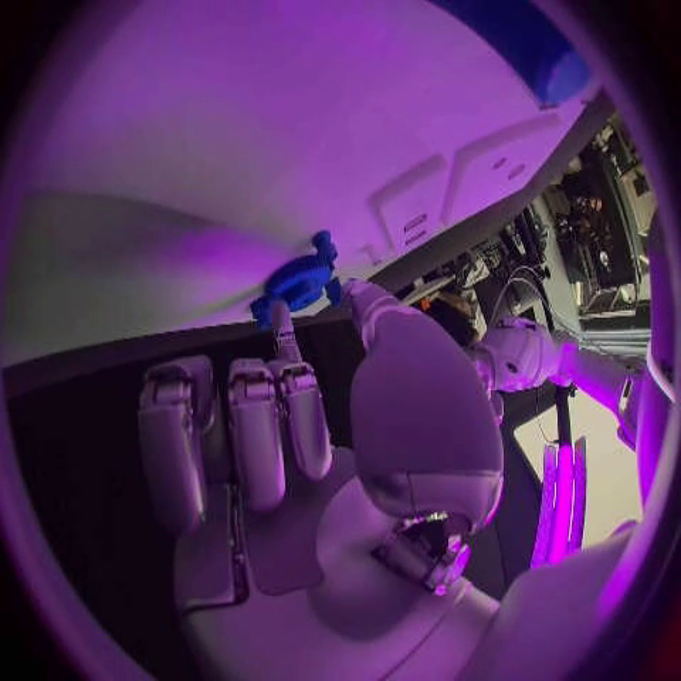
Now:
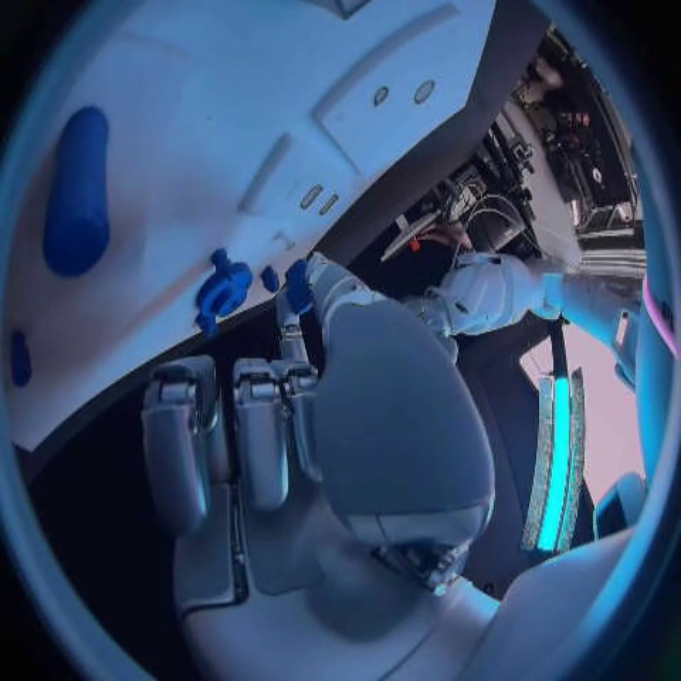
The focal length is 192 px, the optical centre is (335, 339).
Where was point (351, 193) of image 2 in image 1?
[427, 235]
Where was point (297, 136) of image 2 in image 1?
[446, 162]
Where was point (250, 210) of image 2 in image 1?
[379, 208]
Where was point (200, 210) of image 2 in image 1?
[356, 169]
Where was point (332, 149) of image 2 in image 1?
[450, 188]
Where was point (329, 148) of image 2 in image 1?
[450, 185]
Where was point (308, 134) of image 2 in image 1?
[450, 164]
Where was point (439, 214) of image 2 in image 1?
[453, 279]
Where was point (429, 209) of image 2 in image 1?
[444, 273]
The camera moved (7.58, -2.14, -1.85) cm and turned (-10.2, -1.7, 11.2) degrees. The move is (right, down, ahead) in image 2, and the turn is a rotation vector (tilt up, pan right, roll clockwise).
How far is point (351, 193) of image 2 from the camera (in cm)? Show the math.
In image 1: (427, 235)
Lens distortion: too large to triangulate
Depth by eye ≈ 20.0 cm
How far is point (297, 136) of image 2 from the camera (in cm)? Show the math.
In image 1: (446, 162)
Lens distortion: too large to triangulate
Depth by eye ≈ 8.9 cm
